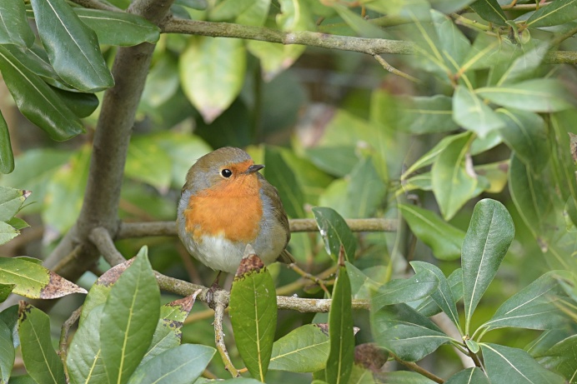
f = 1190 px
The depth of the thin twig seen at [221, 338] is 874 mm.
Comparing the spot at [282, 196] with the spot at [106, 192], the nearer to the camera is the spot at [106, 192].
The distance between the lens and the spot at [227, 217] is 1224 mm.
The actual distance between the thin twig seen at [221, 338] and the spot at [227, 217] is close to 359 mm.
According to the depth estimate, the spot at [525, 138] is 675 mm from the camera.
